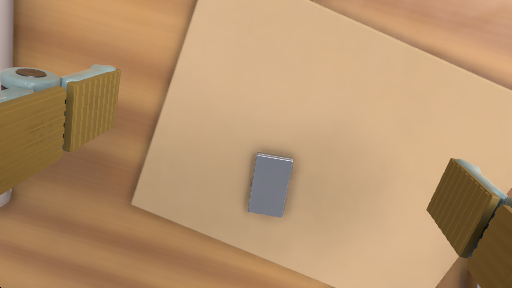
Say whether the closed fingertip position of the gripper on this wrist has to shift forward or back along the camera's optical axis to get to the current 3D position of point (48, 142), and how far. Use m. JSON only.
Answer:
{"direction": "back", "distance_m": 0.052}

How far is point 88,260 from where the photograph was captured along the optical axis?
34.4 centimetres

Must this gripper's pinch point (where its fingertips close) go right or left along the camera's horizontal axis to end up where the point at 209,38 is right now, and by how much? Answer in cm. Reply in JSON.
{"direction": "left", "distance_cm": 4.4}

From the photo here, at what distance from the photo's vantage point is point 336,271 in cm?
31.2

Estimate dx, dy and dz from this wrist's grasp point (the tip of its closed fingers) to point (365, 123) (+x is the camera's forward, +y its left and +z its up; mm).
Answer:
(66, -67, 13)

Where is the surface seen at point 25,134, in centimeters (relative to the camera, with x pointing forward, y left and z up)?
(13.1, 8.1, 0.3)

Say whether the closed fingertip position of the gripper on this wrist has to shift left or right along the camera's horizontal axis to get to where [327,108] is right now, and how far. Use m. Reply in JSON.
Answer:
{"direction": "right", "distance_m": 0.039}

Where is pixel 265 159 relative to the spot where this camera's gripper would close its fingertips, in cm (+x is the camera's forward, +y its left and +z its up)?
(7.6, 0.5, -1.3)

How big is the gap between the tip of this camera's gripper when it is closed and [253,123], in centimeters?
7.7

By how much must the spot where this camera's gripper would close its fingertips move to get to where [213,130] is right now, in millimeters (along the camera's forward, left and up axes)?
(79, 43, 8)

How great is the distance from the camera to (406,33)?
0.25m

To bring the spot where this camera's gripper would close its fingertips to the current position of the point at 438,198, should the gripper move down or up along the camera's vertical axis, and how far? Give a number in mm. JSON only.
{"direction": "down", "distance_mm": 30}

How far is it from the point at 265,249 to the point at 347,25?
18.6 cm

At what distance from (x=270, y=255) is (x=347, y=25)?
0.19 meters

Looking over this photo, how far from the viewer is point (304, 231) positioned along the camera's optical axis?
30.1 centimetres

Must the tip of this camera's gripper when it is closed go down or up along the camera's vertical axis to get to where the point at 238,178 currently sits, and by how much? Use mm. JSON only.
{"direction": "down", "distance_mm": 29}

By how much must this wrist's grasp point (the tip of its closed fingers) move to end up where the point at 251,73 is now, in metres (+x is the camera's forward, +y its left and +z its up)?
(0.062, 0.015, 0.048)

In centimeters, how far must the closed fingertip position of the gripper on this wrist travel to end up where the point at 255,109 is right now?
7.5

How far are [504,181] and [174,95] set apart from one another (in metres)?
0.25

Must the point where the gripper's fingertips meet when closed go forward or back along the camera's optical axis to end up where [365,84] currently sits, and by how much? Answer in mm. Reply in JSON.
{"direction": "forward", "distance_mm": 57}
